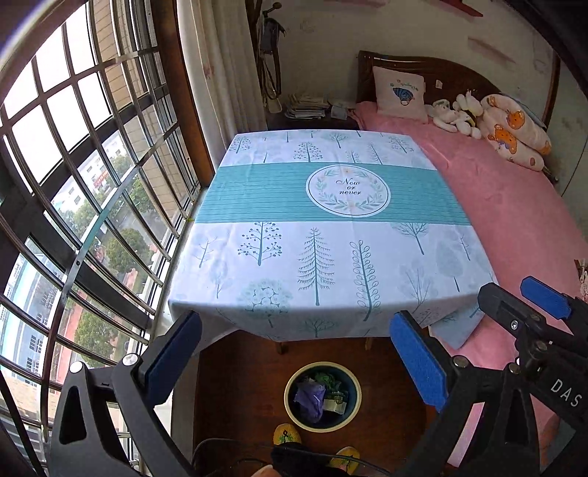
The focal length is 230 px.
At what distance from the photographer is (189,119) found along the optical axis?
32.12 inches

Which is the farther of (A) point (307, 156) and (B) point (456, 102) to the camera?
(B) point (456, 102)

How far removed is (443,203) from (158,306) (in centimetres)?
95.6

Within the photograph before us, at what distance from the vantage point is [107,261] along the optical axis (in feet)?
1.551

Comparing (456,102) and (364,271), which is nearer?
(364,271)

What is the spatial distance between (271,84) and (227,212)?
3.459 feet

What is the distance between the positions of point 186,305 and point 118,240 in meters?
0.386

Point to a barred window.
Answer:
(74,184)

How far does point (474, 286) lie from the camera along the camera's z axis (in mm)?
330

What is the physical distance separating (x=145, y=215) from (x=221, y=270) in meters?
0.500

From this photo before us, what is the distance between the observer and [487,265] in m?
0.356

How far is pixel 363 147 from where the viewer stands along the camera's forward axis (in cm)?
65.6

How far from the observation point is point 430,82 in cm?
114.6

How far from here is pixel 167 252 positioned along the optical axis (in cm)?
82.0

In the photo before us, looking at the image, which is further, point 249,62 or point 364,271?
point 249,62

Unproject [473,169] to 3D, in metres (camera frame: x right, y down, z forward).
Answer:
(0.914, -0.367, 0.845)

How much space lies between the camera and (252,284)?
1.224 feet

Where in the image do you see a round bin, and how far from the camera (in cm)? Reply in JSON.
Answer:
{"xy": [324, 395], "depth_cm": 63.0}

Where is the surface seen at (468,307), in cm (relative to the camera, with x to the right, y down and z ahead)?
(39.4, 15.0, 38.0)
